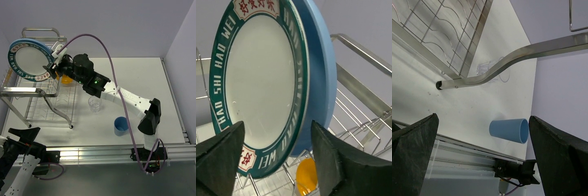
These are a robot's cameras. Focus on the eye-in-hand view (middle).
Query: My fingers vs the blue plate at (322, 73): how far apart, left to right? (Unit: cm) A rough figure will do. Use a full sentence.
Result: To be in line with the blue plate at (322, 73), the fingertips should slide 3 cm right.
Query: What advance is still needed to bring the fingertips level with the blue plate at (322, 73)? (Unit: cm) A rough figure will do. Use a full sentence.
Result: Along the gripper's pointing direction, the blue plate at (322, 73) lies ahead of the fingertips by 2 cm.
